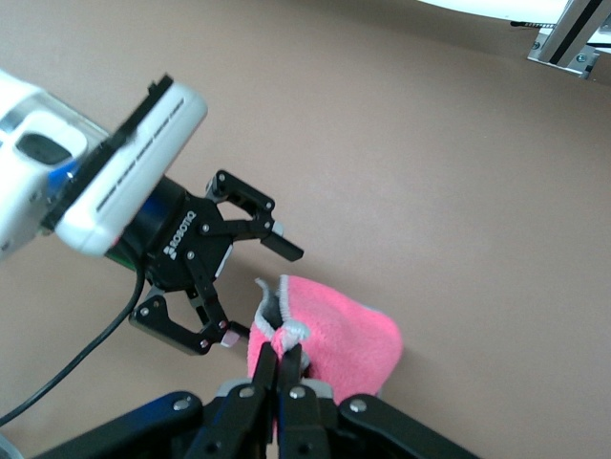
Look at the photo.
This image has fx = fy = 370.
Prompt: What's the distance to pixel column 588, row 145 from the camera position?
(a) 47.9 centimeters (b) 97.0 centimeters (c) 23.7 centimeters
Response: a

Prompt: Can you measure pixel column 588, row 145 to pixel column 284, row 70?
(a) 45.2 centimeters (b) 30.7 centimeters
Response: a

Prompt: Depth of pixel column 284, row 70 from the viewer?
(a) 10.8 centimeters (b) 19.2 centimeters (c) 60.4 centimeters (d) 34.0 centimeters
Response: c

